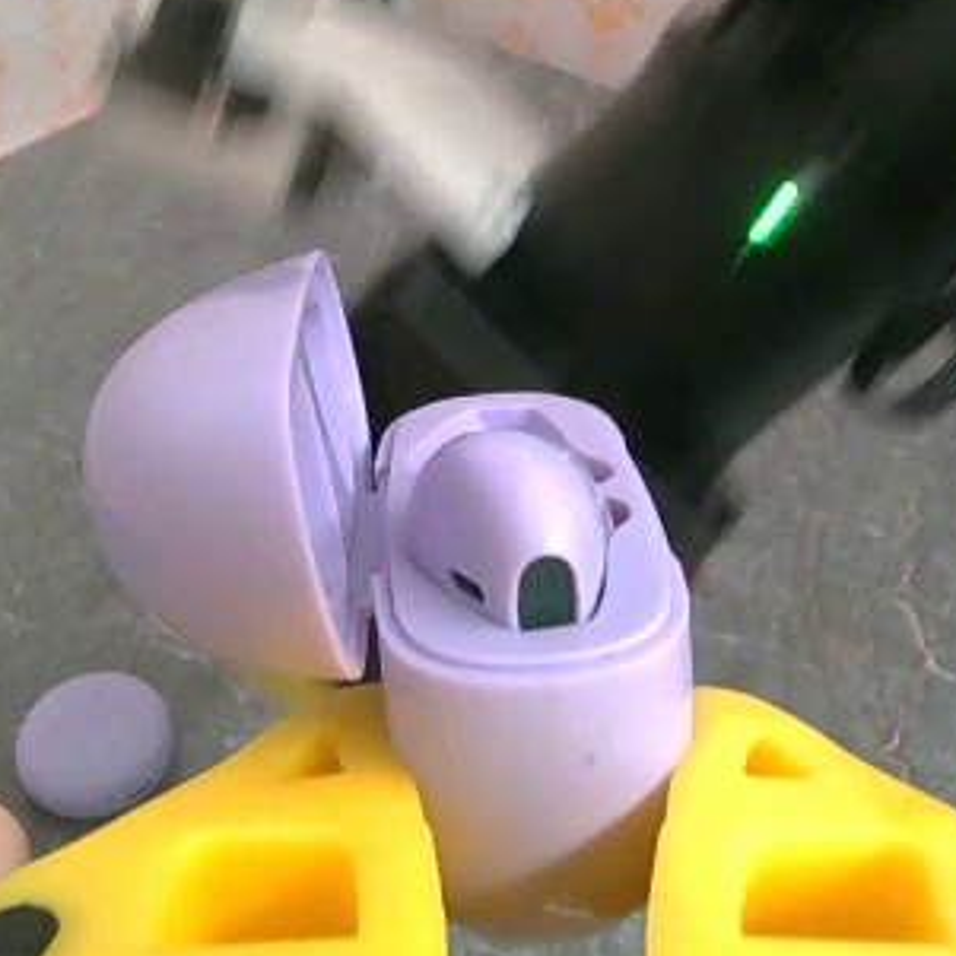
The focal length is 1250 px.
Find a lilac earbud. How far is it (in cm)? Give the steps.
Location: (490, 525)
Edge pixels: (407, 507), (606, 550)
Size in pixels = √((606 − 407)² + (550 − 507)²) = 204 px
Physical size ≈ 1.3 cm
Depth = focal length × physical size ÷ size in pixels = 1250 × 1.3 ÷ 204 = 8.0 cm
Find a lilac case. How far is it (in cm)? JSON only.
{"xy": [538, 690], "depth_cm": 7.0}
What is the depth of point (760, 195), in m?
0.172
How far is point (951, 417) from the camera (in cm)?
59.2
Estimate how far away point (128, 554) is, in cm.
7.5
